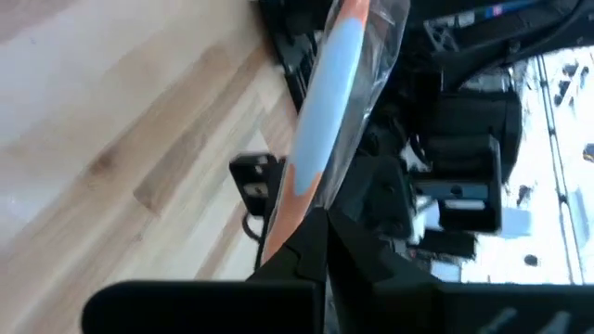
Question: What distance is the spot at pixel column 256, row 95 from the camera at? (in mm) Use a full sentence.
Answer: Relative to the camera, the spot at pixel column 256, row 95 sits at a depth of 410 mm.

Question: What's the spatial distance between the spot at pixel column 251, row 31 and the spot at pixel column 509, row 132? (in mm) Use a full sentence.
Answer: Measured point to point, the spot at pixel column 251, row 31 and the spot at pixel column 509, row 132 are 308 mm apart.

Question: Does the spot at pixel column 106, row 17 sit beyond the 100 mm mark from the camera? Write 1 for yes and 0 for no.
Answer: 1

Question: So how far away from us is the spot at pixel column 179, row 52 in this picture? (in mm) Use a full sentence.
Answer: The camera sees the spot at pixel column 179, row 52 at a depth of 291 mm.

